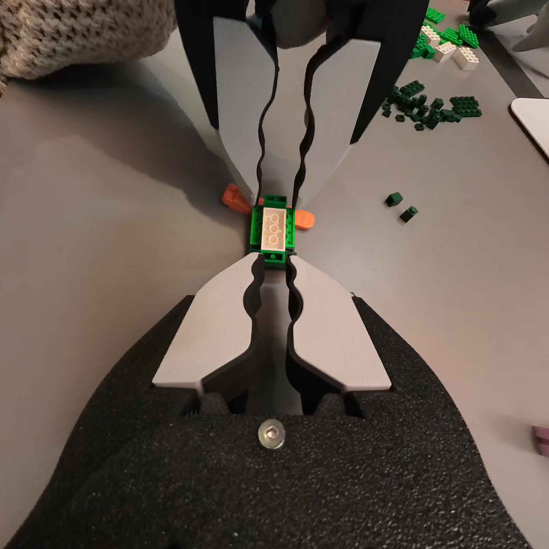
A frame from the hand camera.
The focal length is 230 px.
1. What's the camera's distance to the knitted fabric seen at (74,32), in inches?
Looks like 6.2 in.
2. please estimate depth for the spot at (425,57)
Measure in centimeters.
Maybe 31.3 cm.
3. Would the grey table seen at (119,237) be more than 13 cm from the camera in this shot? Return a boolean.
True
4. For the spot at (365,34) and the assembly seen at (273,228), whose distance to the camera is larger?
The assembly seen at (273,228) is the more distant one.
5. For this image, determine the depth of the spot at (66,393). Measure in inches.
It's about 4.9 in away.
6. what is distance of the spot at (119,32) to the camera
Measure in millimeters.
Maybe 162 mm.
